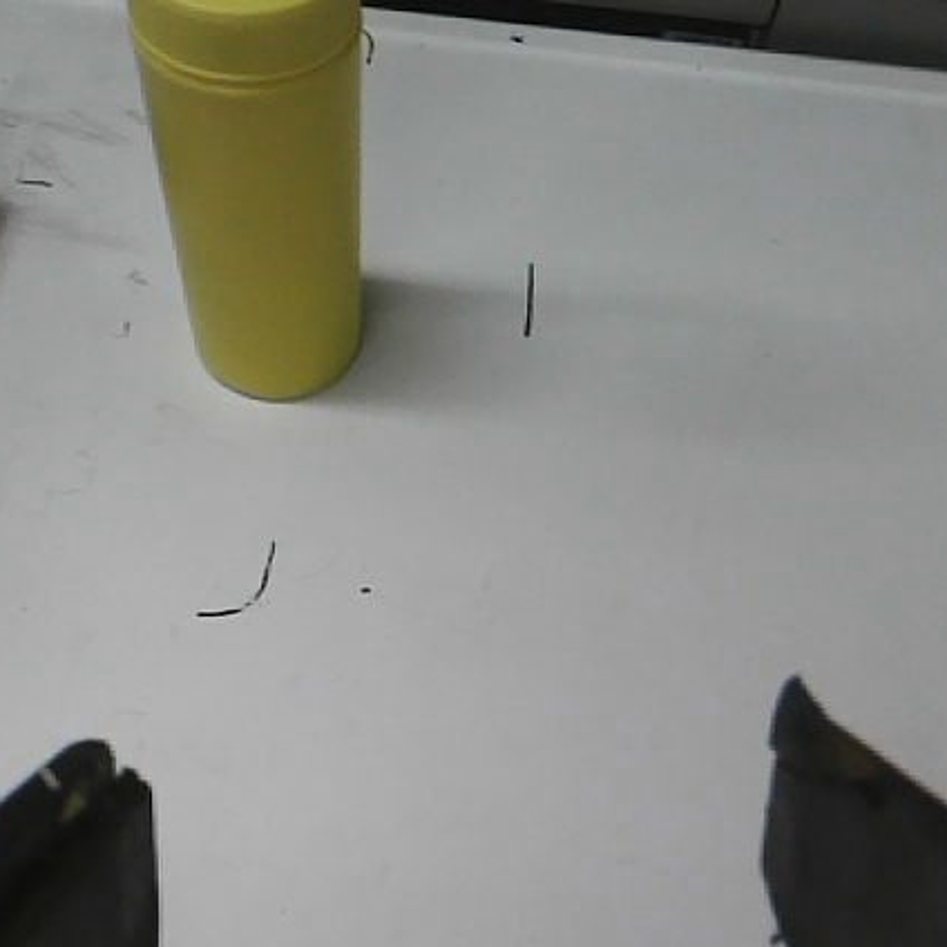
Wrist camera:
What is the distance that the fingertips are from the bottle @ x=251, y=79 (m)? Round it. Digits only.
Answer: 0.22
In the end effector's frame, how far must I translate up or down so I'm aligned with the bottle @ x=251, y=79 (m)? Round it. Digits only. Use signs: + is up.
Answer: 0.07
